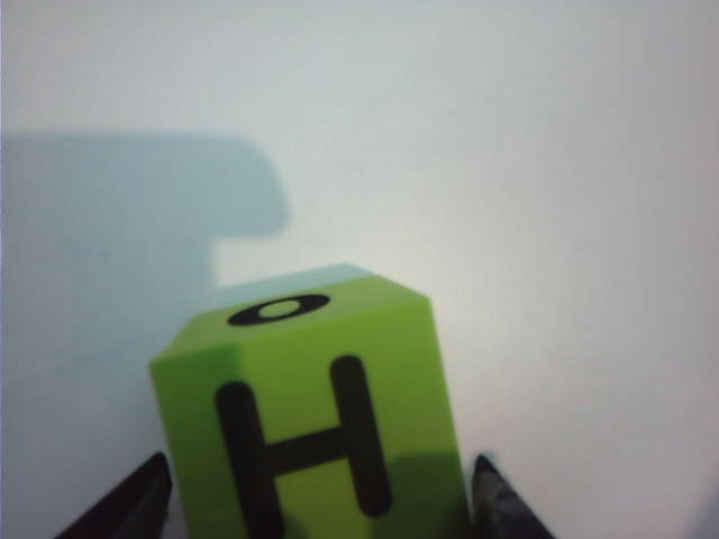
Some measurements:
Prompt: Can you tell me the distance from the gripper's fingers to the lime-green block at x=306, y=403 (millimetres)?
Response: I'd put it at 16 mm.

